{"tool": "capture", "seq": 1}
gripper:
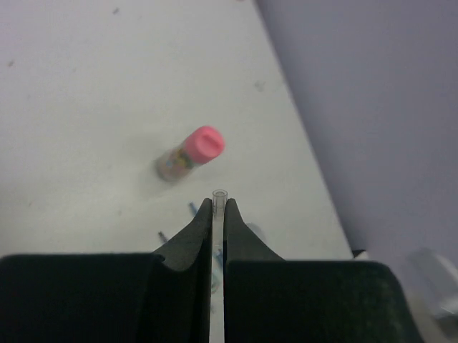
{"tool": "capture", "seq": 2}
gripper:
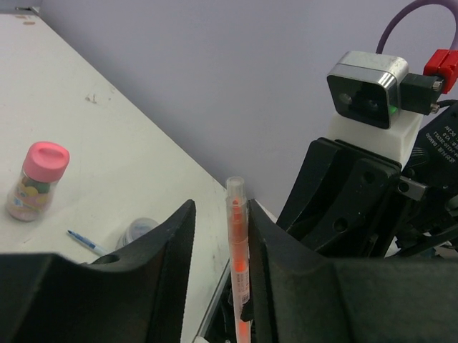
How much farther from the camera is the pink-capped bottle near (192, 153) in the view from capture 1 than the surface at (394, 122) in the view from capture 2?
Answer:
16.7 cm
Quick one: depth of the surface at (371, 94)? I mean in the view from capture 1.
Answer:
roughly 58.4 cm
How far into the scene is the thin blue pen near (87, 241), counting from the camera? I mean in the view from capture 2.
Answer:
roughly 41.0 cm
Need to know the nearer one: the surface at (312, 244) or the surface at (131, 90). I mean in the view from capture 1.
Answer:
the surface at (131, 90)
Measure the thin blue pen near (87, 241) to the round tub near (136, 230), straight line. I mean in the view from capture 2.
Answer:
roughly 7.1 cm
